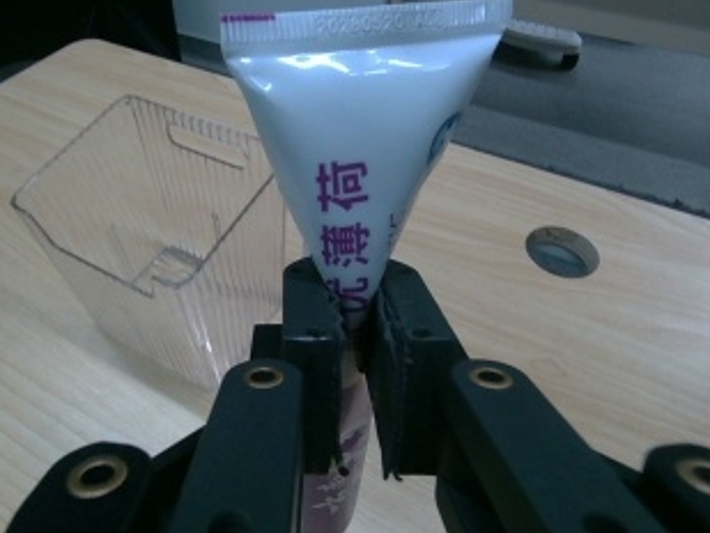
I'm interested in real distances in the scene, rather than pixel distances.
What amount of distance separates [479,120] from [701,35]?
1.773 feet

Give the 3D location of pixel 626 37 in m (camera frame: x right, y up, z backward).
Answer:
(0.611, 0.520, -1.197)

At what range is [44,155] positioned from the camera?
0.41 m

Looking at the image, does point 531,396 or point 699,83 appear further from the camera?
point 699,83

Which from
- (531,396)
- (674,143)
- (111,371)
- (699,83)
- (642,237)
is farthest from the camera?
(699,83)

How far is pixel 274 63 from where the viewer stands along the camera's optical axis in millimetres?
71

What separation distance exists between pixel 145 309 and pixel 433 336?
0.607 ft

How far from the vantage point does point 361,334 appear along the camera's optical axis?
95 millimetres

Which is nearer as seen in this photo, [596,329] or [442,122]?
[442,122]

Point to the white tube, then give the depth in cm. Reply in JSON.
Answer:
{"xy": [357, 141], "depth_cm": 7.6}

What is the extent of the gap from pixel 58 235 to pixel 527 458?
10.48 inches

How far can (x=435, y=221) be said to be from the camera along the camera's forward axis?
382mm

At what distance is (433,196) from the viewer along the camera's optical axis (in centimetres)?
40.0

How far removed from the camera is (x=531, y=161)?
1.42 m

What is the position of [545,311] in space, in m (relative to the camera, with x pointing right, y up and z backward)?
(0.121, -0.029, -0.335)

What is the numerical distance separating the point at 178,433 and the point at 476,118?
4.772 ft

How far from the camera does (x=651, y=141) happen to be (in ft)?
4.96

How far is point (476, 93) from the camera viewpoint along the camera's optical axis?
1628 millimetres
